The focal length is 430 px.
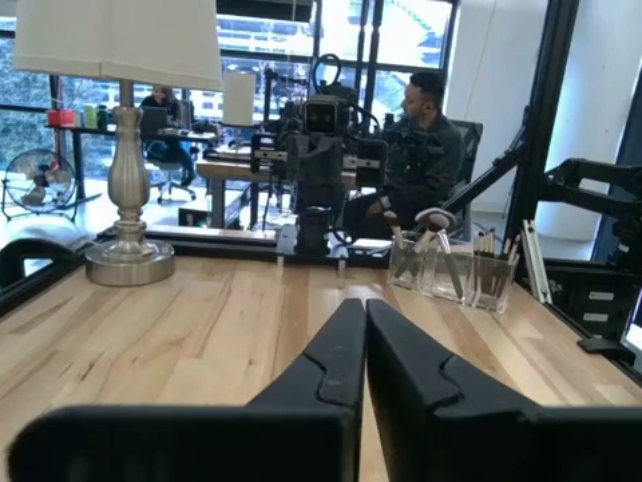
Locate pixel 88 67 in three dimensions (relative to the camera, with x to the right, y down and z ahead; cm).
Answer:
(-25.3, -18.9, 47.5)

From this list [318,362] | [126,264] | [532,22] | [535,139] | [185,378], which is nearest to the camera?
[318,362]

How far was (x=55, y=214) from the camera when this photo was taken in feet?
12.709

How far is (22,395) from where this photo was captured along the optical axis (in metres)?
0.381

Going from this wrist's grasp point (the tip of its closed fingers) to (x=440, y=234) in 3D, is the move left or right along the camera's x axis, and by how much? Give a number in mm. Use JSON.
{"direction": "right", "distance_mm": 175}

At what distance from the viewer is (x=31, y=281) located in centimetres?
58.5

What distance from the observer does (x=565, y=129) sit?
11.228ft

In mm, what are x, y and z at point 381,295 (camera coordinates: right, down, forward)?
(94, 84, 666)

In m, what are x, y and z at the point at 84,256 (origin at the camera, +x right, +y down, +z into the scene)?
(-0.358, 0.024, 0.659)

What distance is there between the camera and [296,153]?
0.563 metres

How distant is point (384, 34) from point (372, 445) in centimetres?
376.7

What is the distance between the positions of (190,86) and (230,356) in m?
0.334

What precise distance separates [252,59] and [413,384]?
13.304 ft

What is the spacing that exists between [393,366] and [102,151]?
15.825ft

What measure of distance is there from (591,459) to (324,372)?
3.9cm

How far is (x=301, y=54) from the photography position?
145.63 inches

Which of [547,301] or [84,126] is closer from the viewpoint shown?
[547,301]

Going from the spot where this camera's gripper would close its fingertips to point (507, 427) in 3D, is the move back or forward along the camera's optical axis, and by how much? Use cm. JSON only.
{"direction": "back", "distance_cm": 6.9}

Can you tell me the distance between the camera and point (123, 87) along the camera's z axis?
0.594 meters

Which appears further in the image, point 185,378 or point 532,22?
point 532,22

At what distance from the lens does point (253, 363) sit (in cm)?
45.9

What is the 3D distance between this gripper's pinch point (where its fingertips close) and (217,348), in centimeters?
40.6

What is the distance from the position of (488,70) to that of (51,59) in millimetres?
3722

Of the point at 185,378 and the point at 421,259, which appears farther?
the point at 421,259

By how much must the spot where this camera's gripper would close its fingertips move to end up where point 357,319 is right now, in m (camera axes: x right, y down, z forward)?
(-0.004, -0.004, -0.018)

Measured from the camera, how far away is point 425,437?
0.062 m

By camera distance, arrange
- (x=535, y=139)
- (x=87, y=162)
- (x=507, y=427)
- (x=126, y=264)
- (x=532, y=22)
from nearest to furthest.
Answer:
(x=507, y=427)
(x=126, y=264)
(x=535, y=139)
(x=532, y=22)
(x=87, y=162)
